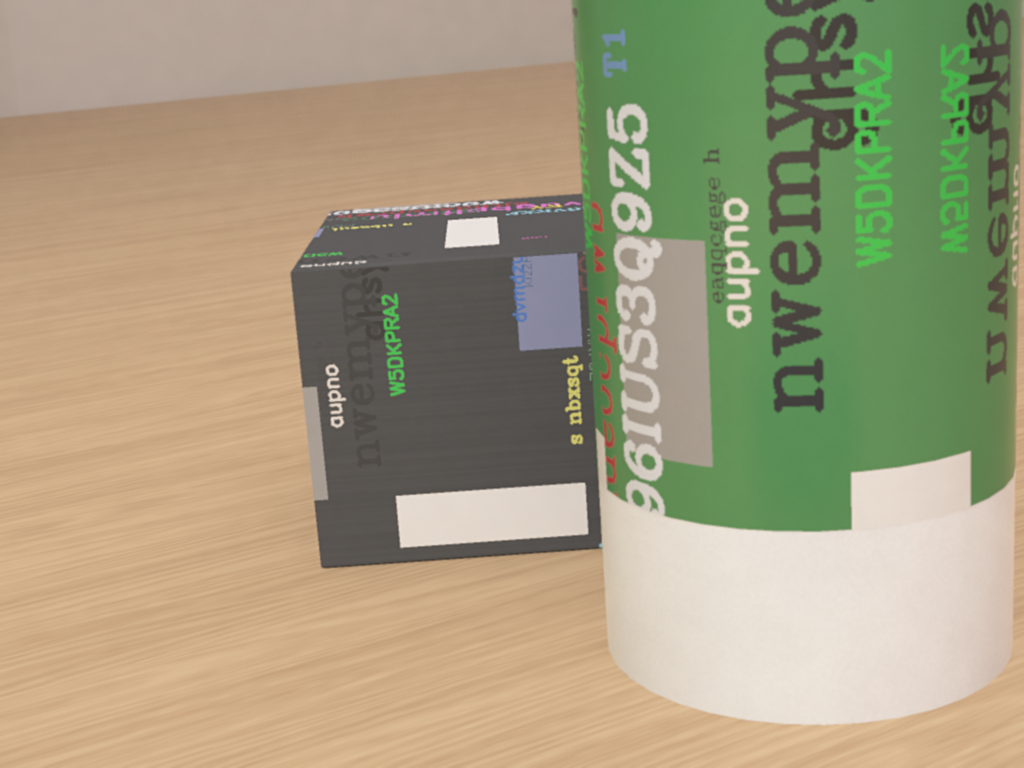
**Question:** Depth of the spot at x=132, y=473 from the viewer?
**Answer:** 49.7 centimeters

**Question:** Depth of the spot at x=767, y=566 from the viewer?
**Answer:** 29.5 centimeters

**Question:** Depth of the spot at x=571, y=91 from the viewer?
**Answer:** 212.5 centimeters

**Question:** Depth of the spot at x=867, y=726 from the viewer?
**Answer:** 29.9 centimeters

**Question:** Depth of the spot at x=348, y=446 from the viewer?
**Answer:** 39.3 centimeters

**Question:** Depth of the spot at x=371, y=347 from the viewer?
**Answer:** 38.7 centimeters

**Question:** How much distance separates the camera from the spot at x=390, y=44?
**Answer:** 275.0 centimeters

